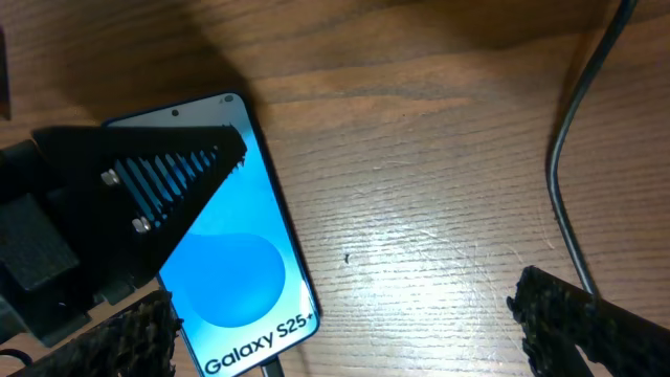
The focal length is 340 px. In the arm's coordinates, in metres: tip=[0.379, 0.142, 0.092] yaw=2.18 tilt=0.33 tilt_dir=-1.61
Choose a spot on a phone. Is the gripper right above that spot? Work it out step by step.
Phone: pixel (233, 275)
Where the gripper would land: (379, 210)
Offset right in the picture ≈ -0.078 m
Offset up in the picture ≈ -0.038 m
Picture right, in the arm's axes = (cos(yaw), sin(yaw)) = (cos(2.18), sin(2.18)) = (-0.572, 0.820)
Picture up, in the arm's axes = (-sin(yaw), cos(yaw)) = (-0.820, -0.572)
Move = offset right × picture right + offset up × picture up = -0.078 × (-0.572, 0.820) + (-0.038) × (-0.820, -0.572) = (0.076, -0.042) m
Goal = tip + move = (0.379, 0.142) + (0.076, -0.042) = (0.455, 0.100) m
Distance to move = √(0.076² + (-0.042)²) = 0.087 m
Lined up (within 0.02 m)? 0.087 ≥ 0.02, so no
